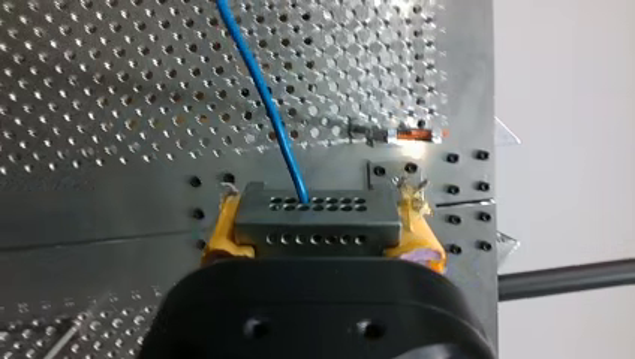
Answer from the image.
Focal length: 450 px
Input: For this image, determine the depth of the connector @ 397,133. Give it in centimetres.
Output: 43.7 cm
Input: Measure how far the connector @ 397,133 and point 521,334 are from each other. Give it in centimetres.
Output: 29.0 cm
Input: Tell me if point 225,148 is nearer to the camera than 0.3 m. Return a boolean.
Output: false
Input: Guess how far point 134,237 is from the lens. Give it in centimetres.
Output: 41.3 cm
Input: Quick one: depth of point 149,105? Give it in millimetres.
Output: 400 mm
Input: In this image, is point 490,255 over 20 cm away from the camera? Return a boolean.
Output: true
